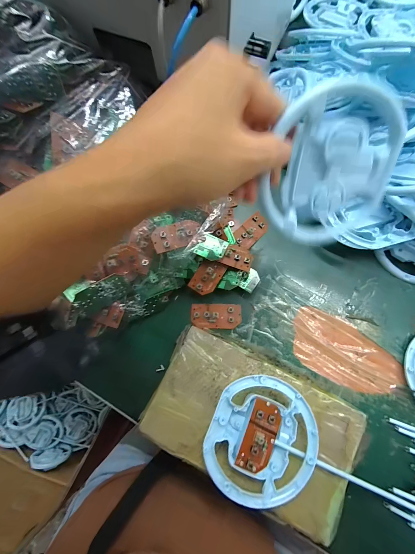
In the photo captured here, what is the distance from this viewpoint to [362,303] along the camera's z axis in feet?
0.951

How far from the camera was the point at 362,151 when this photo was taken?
162 millimetres

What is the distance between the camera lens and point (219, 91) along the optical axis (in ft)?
0.341

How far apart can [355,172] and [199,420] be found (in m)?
0.261

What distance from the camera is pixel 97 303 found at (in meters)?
0.255

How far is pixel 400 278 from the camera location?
293mm

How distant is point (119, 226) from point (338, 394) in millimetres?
288

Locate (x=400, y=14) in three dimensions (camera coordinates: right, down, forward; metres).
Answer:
(0.310, -0.420, 0.376)

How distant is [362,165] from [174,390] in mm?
261

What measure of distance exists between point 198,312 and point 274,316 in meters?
0.094

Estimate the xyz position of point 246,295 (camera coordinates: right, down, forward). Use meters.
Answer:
(0.050, 0.023, 0.297)

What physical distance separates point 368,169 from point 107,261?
0.802ft

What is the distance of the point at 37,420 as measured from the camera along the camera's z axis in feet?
2.173

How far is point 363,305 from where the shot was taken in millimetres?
289

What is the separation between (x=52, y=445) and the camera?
0.675m

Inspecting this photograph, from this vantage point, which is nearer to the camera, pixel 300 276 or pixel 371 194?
pixel 371 194

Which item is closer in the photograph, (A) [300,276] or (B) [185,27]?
(B) [185,27]

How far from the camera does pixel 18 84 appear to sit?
0.229 metres

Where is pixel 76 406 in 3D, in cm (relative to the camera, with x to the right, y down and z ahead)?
(-39.9, 39.5, 71.6)

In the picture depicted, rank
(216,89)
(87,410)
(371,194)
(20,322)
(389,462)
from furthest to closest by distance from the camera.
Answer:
(87,410), (389,462), (371,194), (20,322), (216,89)

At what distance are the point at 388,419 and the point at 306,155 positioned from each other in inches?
11.31

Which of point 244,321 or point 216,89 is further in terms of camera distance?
point 244,321

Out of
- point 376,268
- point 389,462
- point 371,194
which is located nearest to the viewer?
point 371,194
